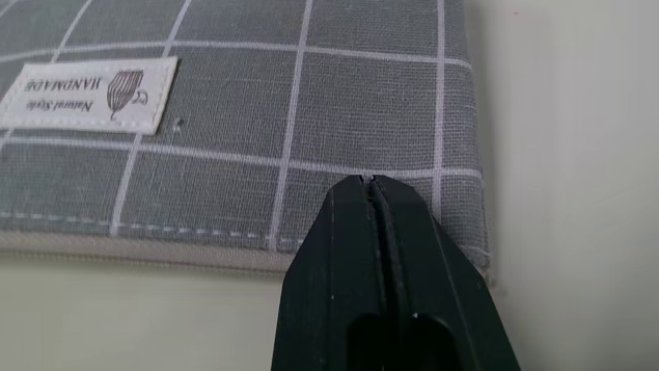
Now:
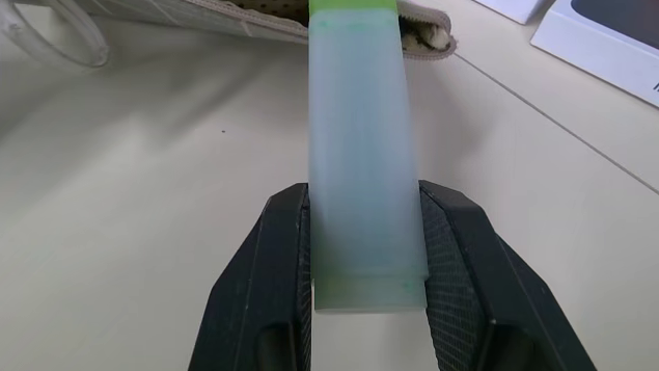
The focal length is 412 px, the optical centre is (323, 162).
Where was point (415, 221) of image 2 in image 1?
moved
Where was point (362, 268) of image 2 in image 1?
moved
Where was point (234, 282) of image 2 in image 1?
on the gripper
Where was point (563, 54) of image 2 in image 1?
out of view
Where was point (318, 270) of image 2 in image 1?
moved
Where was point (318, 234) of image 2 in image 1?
moved
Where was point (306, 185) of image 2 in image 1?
on the gripper
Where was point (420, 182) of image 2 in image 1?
on the gripper
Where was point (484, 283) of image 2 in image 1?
on the gripper
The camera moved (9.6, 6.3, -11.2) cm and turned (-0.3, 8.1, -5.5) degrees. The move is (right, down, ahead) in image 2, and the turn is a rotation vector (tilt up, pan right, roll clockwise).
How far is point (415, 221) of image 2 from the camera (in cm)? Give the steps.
In image 1: it moved, so can't triangulate
Depth ≈ 8.5 cm
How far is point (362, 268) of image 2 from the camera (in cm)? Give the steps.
In image 1: it moved, so can't triangulate
Depth ≈ 8.1 cm
